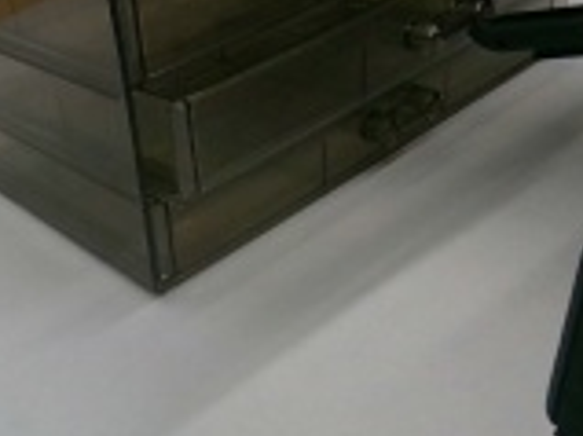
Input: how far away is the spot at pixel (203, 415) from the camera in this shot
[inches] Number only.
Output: 8.6
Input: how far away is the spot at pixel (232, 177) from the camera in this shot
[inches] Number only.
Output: 10.2
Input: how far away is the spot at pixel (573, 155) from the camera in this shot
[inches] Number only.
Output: 13.0
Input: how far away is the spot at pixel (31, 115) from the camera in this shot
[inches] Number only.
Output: 10.4
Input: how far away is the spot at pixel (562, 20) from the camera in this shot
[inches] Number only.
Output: 11.2
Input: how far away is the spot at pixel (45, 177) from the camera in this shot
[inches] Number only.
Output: 11.0
